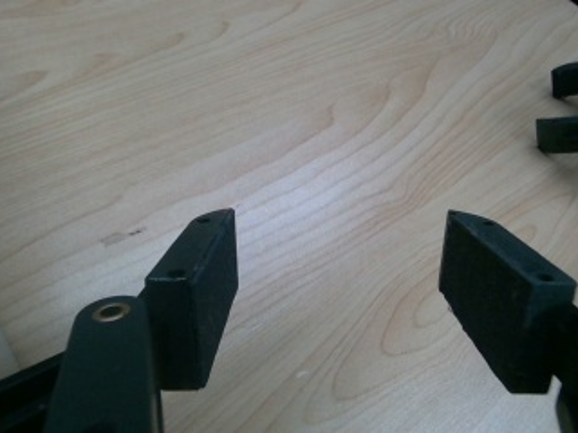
What's farther from the viewpoint: the spot at (239, 396) or the spot at (29, 101)? Of the spot at (239, 396) and the spot at (29, 101), the one farther from the camera is the spot at (29, 101).
Camera-wise, the spot at (508, 89) or the spot at (149, 53), which is closer? Between the spot at (508, 89) and the spot at (149, 53), the lens is nearest to the spot at (149, 53).
Checking: how far is the spot at (277, 291) from my camera right now? Round it. In camera coordinates, the spot at (277, 291) has a depth of 18 centimeters.
